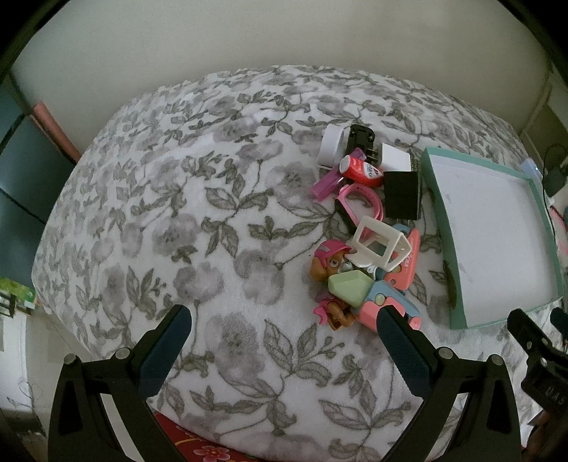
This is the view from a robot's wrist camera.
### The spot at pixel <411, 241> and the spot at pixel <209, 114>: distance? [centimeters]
About 38.6 cm

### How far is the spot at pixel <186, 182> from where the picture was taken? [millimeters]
About 277 mm

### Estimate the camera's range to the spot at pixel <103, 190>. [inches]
About 12.3 in

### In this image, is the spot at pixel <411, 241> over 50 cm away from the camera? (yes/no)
No

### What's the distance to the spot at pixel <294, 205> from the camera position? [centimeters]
About 24.0 cm

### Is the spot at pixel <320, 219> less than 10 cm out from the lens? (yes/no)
No

